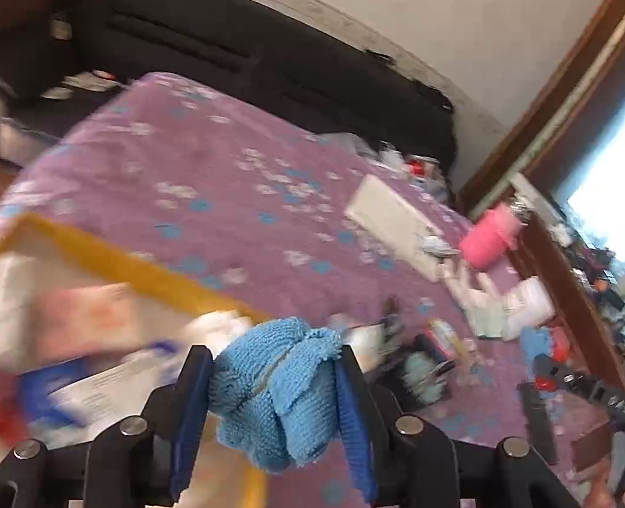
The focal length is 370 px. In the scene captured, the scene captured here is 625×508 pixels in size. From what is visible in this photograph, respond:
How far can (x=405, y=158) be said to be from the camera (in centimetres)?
154.7

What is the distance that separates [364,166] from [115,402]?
667mm

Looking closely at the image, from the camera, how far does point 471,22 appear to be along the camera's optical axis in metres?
1.440

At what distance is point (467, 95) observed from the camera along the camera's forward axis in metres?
1.711

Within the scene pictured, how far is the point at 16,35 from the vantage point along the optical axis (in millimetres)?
811

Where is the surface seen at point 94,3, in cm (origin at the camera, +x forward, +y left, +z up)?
(101.1, 83.2, 101.8)

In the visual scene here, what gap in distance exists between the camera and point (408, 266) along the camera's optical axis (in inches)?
22.63

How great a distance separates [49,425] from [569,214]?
1.829m

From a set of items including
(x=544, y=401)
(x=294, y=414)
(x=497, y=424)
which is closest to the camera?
(x=294, y=414)

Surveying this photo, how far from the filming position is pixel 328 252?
1.586 feet

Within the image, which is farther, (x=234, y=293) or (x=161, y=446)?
(x=234, y=293)

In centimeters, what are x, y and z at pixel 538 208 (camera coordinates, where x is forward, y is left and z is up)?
(130.7, -94.5, 18.8)

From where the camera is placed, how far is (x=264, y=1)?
1.346m

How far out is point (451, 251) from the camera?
631 mm

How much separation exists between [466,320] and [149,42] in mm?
1427

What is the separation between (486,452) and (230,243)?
1.156ft

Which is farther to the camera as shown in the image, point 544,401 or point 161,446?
point 544,401
